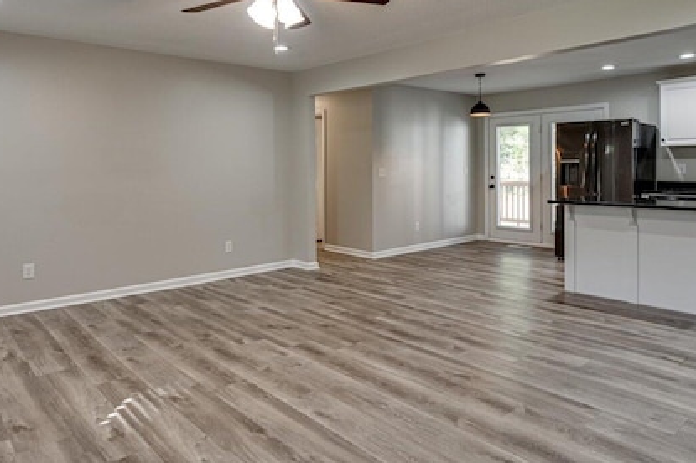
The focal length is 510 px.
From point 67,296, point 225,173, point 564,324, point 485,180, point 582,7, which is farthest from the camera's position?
point 485,180

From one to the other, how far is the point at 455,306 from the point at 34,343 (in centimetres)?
335

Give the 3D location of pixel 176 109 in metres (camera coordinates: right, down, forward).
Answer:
(-1.81, -1.30, 5.37)

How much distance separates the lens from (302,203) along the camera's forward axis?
6351mm

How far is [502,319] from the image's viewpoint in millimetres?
4286

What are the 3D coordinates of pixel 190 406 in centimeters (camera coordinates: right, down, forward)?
(-84, 92, 284)

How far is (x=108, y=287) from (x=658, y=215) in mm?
5051

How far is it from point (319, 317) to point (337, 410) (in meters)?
1.66

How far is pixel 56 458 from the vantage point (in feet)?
7.75

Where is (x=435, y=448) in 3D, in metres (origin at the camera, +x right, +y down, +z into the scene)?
(0.39, 0.96, 2.40)

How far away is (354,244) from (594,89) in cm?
399

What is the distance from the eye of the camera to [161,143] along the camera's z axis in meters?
5.29

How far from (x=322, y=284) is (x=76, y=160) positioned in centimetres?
271

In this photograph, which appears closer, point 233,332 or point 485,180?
point 233,332

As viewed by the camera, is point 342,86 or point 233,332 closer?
point 233,332

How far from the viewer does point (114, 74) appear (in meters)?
4.92

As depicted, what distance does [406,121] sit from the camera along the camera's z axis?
24.1 feet

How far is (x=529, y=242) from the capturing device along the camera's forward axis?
808 centimetres

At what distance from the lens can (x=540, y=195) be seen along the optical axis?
7.84 metres

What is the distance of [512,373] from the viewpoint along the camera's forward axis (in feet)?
10.5

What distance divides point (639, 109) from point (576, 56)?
1932 millimetres

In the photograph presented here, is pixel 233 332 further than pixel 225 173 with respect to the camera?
No

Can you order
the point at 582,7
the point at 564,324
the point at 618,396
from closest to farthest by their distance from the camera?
the point at 618,396, the point at 582,7, the point at 564,324
